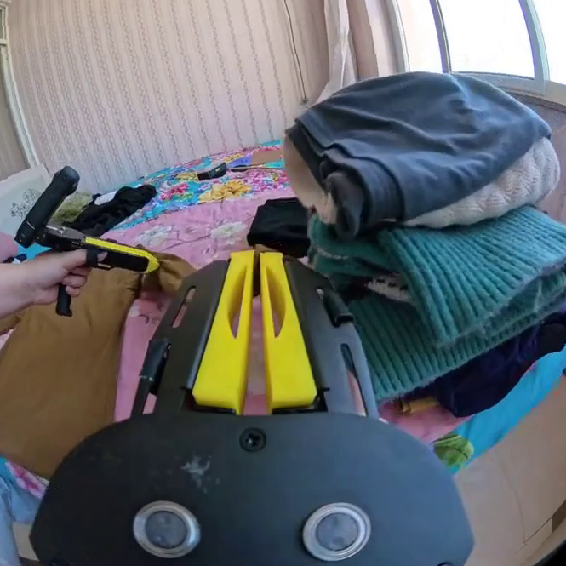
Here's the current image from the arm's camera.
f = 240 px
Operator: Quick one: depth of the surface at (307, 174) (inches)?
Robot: Approx. 9.1 inches
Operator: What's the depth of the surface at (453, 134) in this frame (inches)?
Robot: Approx. 6.3 inches
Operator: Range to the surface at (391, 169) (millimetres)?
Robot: Approx. 132 millimetres
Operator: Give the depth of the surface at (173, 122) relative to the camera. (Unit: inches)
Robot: Approx. 55.1 inches
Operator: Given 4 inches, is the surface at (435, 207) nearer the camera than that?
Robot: No
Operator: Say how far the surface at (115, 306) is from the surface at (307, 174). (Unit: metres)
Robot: Approx. 0.448 metres
